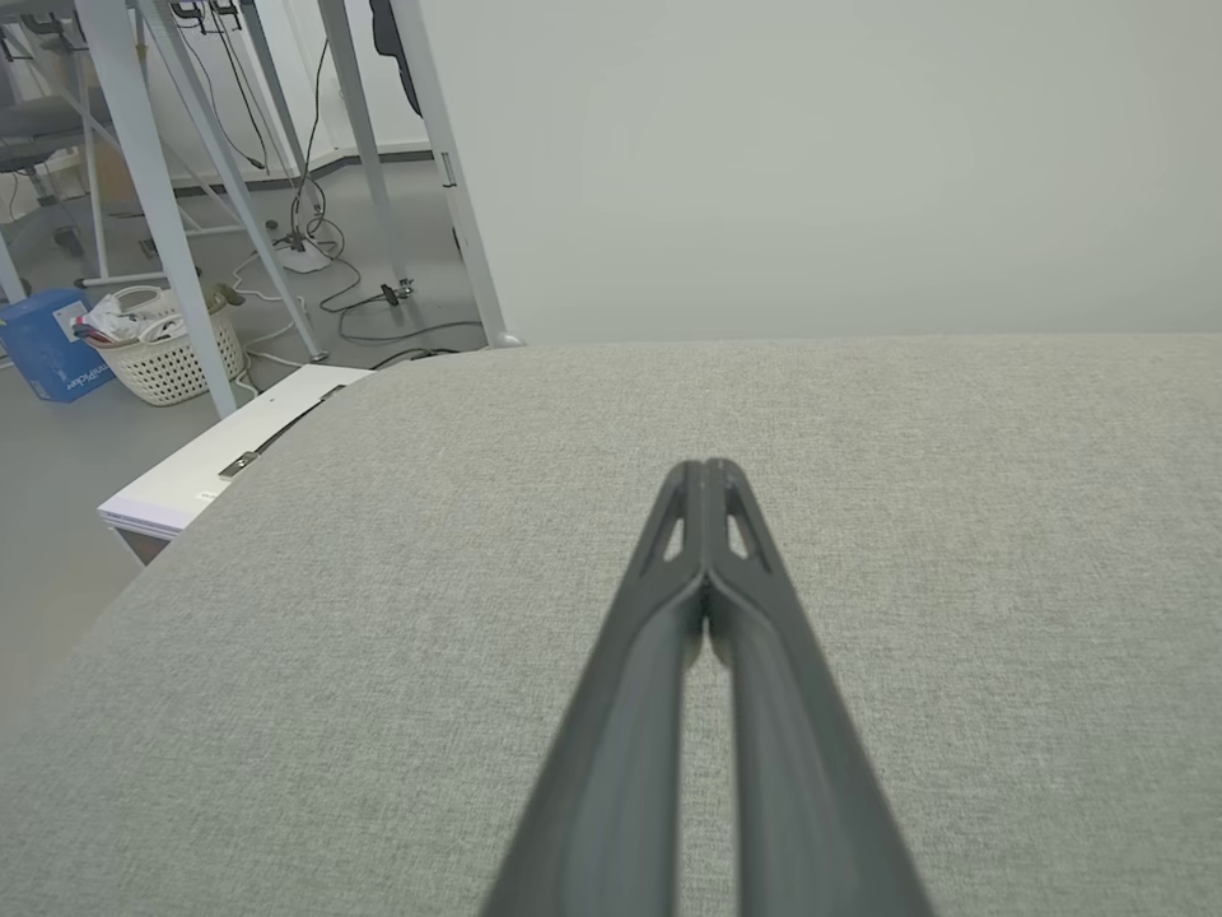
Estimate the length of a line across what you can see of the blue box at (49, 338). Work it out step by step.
Actual size ≈ 22.8 cm
Edges: (30, 297), (76, 398)
Size in pixels = √((76 − 30)² + (398 − 297)²) = 111 px
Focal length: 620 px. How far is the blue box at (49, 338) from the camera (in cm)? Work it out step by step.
Depth = focal length × actual size / size in pixels = 620 × 22.8 / 111 = 127.4 cm
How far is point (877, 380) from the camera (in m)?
0.40
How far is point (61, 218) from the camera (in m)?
2.17
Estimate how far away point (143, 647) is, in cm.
28.5
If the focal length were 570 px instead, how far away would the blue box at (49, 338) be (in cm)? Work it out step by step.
Depth = focal length × actual size / size in pixels = 570 × 22.8 / 111 = 117.1 cm
